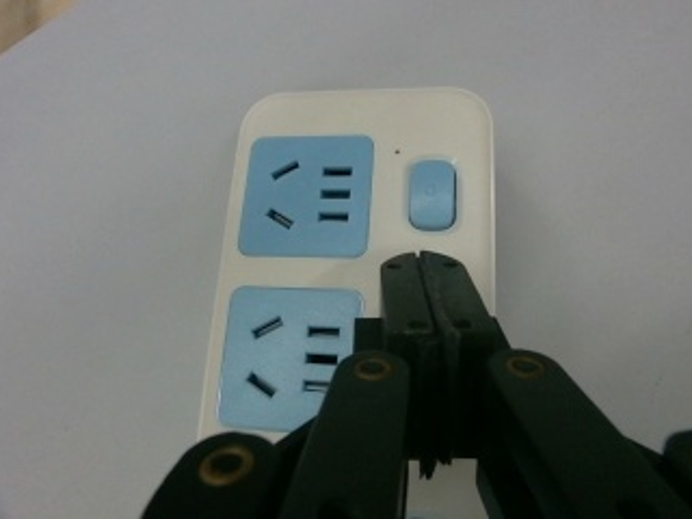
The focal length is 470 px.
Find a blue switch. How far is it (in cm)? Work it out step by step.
Pixel: (433, 176)
Edges: (432, 161), (432, 230)
Apparent size = 230 - 161 = 69 px
Physical size ≈ 1.8 cm
Distance from the camera = focal length * physical size / apparent size = 470 * 1.8 / 69 = 12.3 cm
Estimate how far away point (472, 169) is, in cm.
11.9
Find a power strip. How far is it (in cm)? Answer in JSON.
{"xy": [362, 182], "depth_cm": 12.2}
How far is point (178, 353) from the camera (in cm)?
14.8
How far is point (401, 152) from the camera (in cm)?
12.3
